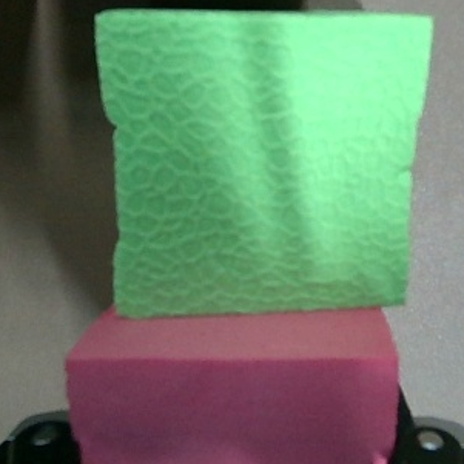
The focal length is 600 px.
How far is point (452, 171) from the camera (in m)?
0.18
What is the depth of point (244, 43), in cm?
10.3
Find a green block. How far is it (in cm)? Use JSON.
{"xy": [264, 162], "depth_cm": 11.0}
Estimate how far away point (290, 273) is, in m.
0.12
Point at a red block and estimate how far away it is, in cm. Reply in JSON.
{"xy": [228, 418], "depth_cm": 10.7}
